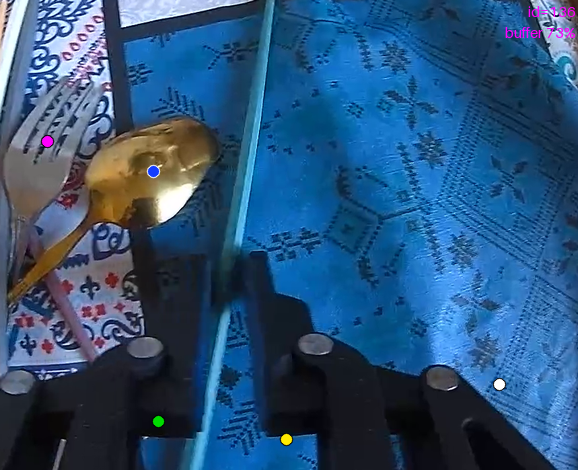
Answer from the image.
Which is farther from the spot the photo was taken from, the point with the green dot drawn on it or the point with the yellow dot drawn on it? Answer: The point with the yellow dot drawn on it.
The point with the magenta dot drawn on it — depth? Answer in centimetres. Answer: 11.7 cm.
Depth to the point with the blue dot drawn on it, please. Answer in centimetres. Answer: 12.3 cm.
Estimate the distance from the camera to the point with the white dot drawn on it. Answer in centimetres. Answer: 12.8 cm.
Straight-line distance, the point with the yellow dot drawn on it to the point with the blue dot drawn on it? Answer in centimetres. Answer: 9.8 cm.
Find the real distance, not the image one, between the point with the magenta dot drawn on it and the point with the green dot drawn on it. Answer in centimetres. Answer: 10.1 cm.
